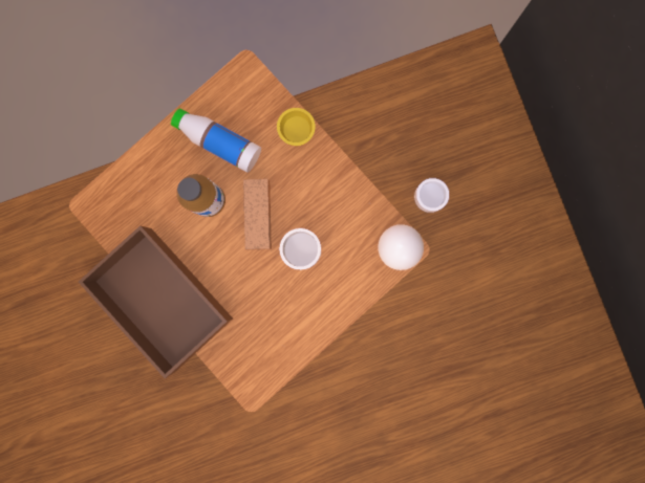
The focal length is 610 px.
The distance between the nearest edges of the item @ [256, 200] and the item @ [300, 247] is 17 mm.
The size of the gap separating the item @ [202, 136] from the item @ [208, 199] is 38 mm.
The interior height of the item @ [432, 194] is 23 mm.
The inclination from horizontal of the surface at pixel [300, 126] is 0°.
